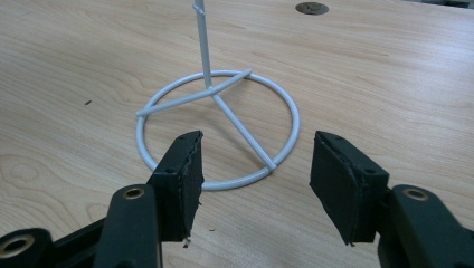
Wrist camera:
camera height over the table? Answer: The lens's height over the table is 14.7 cm.
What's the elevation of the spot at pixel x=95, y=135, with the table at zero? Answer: Measured up from the table, the spot at pixel x=95, y=135 is at 0.0 cm.
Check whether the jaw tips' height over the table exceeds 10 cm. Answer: no
